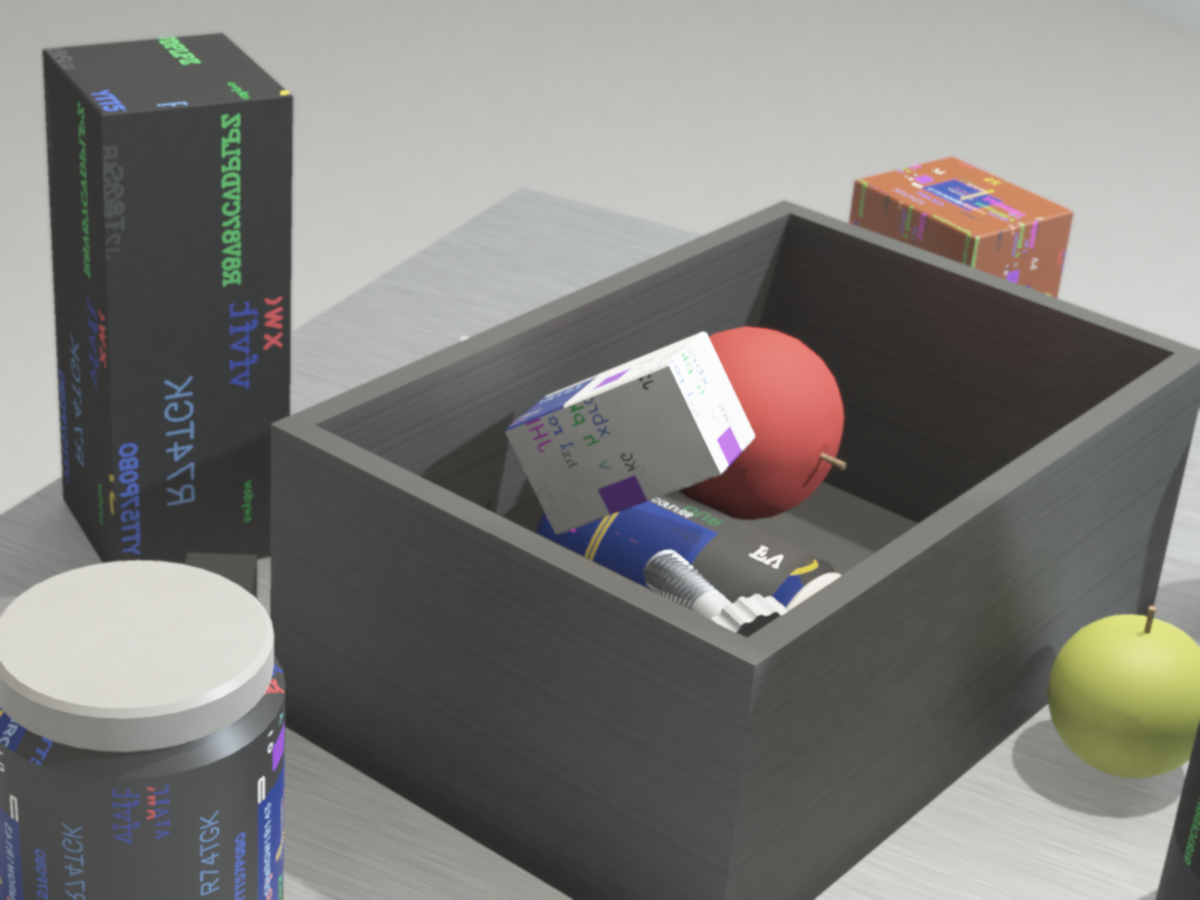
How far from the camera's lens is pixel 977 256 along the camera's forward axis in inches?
37.87

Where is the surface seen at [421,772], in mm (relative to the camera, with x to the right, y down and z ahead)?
(-61, 109, 755)

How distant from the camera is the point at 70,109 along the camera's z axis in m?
0.81

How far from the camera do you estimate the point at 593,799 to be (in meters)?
0.70

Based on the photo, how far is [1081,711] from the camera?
2.577 ft

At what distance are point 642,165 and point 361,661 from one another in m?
2.60

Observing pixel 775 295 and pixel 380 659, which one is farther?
pixel 775 295

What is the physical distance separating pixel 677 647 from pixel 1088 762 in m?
0.21

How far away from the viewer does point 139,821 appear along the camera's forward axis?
2.050 ft

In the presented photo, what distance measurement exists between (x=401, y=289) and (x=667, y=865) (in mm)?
503

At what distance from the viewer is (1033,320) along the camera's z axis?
88.3 cm

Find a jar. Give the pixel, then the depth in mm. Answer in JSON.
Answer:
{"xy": [140, 739], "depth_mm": 616}

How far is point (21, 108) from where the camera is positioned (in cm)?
331.4

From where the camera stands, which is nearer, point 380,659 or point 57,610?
point 57,610

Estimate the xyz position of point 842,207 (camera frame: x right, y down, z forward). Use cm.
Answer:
(35.0, -35.0, 321.3)

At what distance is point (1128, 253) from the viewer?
3.14 metres

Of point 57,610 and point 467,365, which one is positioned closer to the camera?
point 57,610

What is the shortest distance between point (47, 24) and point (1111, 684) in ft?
10.41
